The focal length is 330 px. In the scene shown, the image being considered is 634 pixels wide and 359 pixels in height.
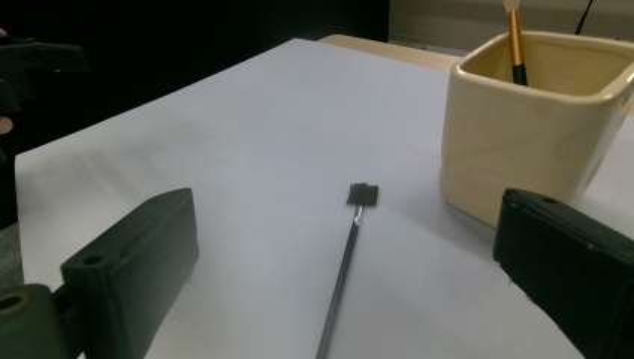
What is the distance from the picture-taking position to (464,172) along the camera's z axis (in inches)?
8.68

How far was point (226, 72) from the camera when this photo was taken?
0.563m

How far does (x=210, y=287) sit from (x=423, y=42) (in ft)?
5.454

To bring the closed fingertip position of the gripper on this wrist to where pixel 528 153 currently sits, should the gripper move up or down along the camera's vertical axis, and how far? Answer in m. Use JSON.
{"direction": "up", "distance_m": 0.020}

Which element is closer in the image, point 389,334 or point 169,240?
point 169,240

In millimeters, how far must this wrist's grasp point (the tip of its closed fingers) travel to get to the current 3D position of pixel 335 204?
167

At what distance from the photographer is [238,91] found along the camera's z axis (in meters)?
0.490

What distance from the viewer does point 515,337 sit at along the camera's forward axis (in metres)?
0.178

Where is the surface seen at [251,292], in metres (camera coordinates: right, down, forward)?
(-0.045, 0.080, 0.226)

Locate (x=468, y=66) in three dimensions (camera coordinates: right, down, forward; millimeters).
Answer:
(96, -71, 204)

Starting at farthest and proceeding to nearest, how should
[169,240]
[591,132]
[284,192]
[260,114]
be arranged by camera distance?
[260,114] > [284,192] > [591,132] > [169,240]

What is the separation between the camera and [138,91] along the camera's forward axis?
0.786 meters

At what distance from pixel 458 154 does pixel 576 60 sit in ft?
0.304

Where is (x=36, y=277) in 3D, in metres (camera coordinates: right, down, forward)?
(-0.232, 0.082, 0.267)

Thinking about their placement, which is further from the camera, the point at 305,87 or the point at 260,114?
the point at 305,87

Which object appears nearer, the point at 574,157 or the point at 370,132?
the point at 574,157

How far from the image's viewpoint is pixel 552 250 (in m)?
0.067

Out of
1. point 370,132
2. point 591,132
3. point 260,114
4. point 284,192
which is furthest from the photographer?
point 260,114

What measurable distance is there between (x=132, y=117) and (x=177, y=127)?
103 mm

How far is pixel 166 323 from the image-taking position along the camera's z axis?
0.218 m

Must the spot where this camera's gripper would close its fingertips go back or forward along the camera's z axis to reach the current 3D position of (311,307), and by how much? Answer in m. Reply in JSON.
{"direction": "forward", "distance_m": 0.099}

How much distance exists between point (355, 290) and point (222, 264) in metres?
0.104

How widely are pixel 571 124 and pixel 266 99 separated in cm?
36.5

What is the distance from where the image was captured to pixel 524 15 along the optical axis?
4.019 feet

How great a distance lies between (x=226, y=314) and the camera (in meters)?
0.217

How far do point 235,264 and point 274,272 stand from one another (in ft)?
0.110

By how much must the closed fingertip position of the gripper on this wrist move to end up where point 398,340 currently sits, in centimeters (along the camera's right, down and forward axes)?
(3.9, 8.7, 7.5)
